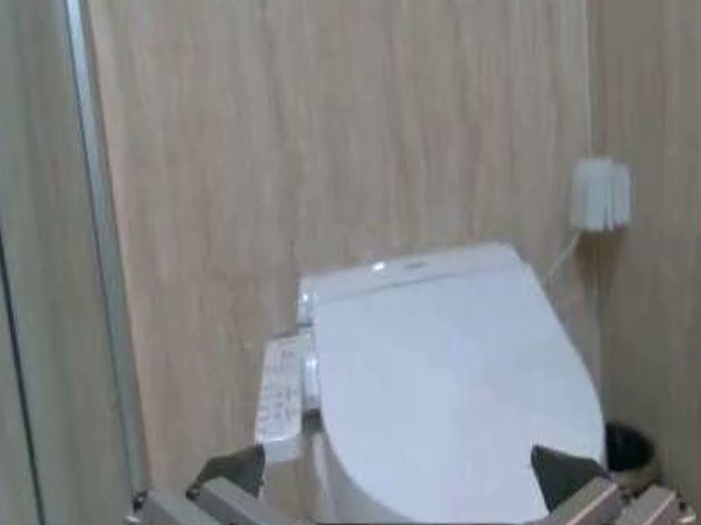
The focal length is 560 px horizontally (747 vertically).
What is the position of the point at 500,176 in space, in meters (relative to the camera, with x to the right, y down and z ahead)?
(0.340, -0.146, 1.273)

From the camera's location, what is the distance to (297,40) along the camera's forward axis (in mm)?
1219

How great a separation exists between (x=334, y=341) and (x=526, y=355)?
283 millimetres

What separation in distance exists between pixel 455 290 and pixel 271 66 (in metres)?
0.57

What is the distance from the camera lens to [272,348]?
1012 millimetres

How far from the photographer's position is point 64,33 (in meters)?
1.14

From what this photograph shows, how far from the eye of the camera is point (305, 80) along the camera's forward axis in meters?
1.23

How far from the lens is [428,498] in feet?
2.00

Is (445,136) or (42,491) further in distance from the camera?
(445,136)

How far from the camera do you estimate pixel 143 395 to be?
4.073 feet

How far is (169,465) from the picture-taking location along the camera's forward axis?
1.26 meters

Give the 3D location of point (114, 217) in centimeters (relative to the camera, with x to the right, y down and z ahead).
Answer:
(-49.3, -7.0, 119.6)

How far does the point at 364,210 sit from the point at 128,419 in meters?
0.61

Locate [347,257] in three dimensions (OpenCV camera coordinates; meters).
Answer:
(-0.008, -0.008, 1.255)

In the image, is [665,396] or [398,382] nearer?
[398,382]

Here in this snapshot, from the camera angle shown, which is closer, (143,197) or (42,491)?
(42,491)

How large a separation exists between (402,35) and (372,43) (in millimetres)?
66

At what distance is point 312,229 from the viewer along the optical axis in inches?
49.07

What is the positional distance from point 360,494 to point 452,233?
2.315 feet

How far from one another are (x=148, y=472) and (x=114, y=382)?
6.74 inches

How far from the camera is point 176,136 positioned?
47.57 inches
